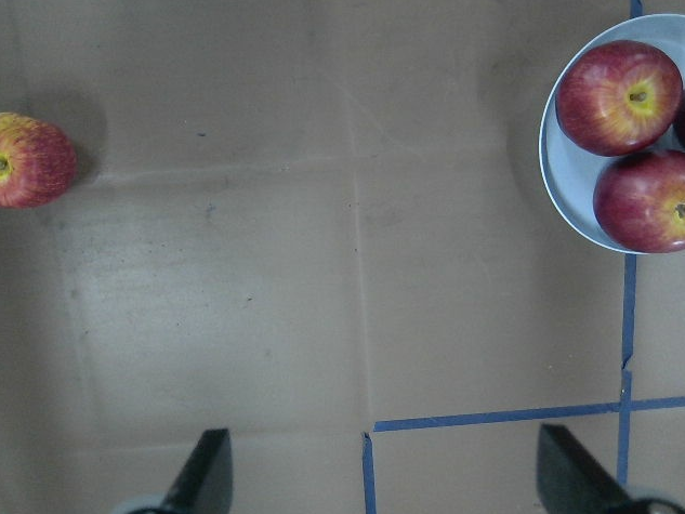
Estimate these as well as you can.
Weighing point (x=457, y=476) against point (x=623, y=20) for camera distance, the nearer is point (x=623, y=20).
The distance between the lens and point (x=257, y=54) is 39.3 cm.
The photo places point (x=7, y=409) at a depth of 44.5 cm.
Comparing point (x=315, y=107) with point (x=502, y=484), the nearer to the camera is point (x=315, y=107).
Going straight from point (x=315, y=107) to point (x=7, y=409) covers 38.0 cm.
